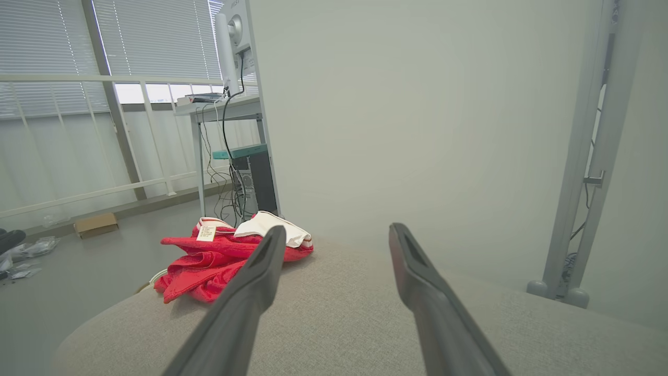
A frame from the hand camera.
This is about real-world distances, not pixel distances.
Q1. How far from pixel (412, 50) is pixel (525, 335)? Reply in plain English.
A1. As the crow flies, pixel (525, 335) to pixel (412, 50) is 21.6 inches.

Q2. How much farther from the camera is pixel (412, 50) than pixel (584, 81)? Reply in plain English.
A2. Relative to the camera, pixel (412, 50) is deeper than pixel (584, 81) by 5.7 inches.

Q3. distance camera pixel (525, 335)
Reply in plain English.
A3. The distance between the camera and pixel (525, 335) comes out to 11.2 inches.

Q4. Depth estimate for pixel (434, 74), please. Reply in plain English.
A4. Pixel (434, 74) is at a depth of 21.7 inches.

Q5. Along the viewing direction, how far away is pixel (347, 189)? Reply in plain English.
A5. The image puts pixel (347, 189) at a depth of 30.8 inches.

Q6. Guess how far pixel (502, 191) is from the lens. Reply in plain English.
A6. Along the camera's viewing axis, pixel (502, 191) is 21.3 inches out.

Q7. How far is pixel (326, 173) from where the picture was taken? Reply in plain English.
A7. The estimated depth of pixel (326, 173) from the camera is 32.0 inches.

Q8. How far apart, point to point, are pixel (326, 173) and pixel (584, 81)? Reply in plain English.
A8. The direct distance between pixel (326, 173) and pixel (584, 81) works out to 24.2 inches.

